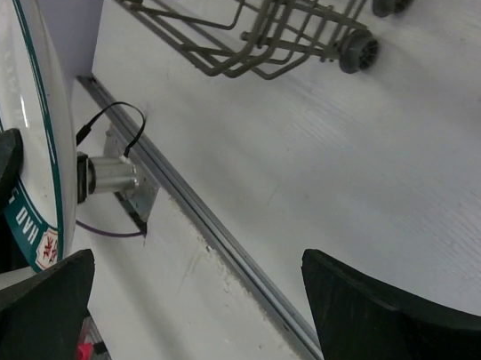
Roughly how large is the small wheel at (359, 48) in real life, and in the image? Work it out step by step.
True span ≈ 3.2 cm
Endpoints: (359, 29), (359, 70)
Apparent span = 70 − 29 = 41 px
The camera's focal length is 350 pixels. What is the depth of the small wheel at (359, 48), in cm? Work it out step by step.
Depth = focal length × true span / apparent span = 350 × 3.2 / 41 = 27.3 cm
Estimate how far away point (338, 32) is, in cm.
31.0
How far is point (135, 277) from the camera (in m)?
0.685
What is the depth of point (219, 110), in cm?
45.7
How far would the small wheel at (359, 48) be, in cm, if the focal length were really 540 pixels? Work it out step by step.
Depth = focal length × true span / apparent span = 540 × 3.2 / 41 = 42.1 cm
